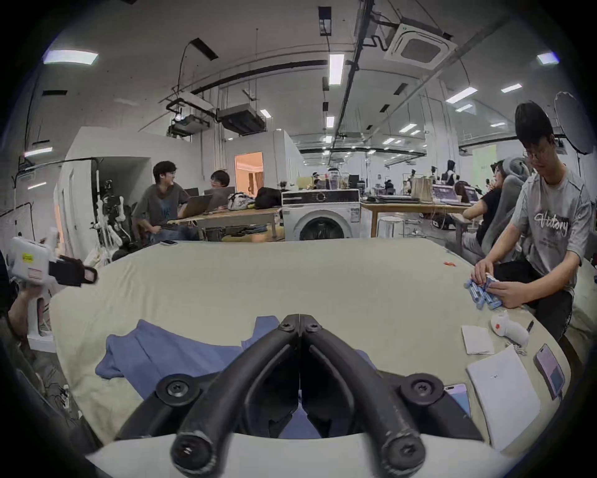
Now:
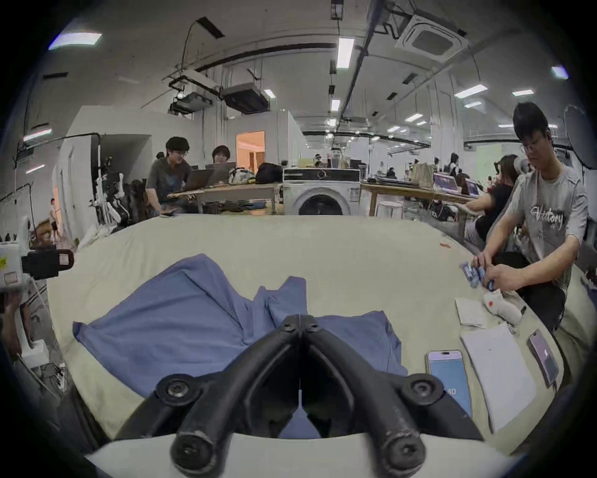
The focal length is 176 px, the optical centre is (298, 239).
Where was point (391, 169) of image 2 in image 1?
[389, 181]
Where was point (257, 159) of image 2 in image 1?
[256, 179]
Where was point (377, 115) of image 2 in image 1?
[372, 129]
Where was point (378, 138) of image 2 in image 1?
[374, 151]
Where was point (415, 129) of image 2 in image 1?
[409, 139]
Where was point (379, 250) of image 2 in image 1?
[383, 276]
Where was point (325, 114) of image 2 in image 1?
[320, 131]
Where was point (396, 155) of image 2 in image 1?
[393, 166]
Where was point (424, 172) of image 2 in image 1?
[423, 186]
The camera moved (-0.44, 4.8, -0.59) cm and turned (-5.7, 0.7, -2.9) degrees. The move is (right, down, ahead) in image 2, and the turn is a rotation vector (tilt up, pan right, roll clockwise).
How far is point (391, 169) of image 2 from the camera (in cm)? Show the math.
Same point in image 1: (389, 181)
Lens distortion: too large to triangulate
Depth ≈ 686.1 cm
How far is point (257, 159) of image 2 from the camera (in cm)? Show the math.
Same point in image 1: (256, 179)
Lens distortion: too large to triangulate
Depth ≈ 591.9 cm
